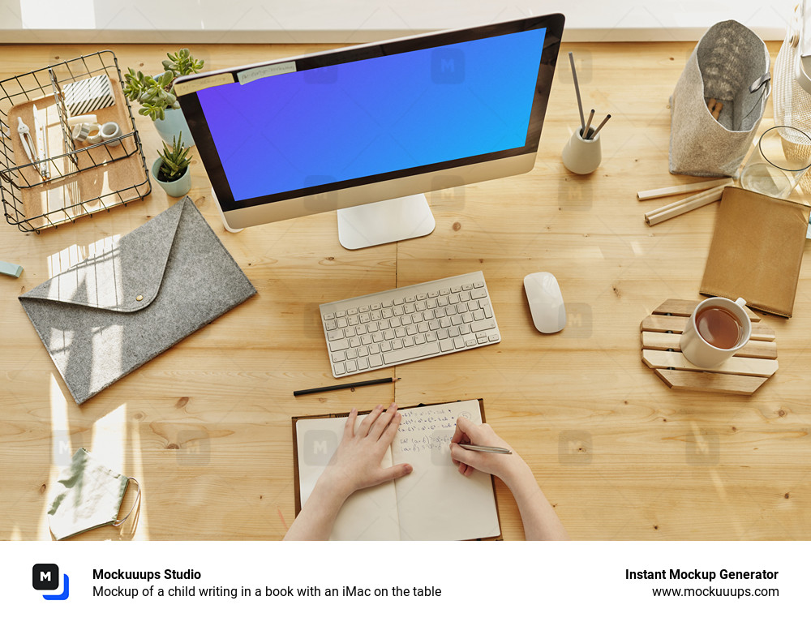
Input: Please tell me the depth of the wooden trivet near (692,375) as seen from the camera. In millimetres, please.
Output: 1329
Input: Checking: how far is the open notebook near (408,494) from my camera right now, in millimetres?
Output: 1267
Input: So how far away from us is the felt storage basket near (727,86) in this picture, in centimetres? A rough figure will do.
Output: 150
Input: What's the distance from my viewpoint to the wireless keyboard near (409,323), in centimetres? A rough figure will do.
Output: 137
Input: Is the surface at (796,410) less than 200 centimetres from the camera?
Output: Yes.
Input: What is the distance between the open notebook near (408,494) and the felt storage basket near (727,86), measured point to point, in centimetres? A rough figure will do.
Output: 93
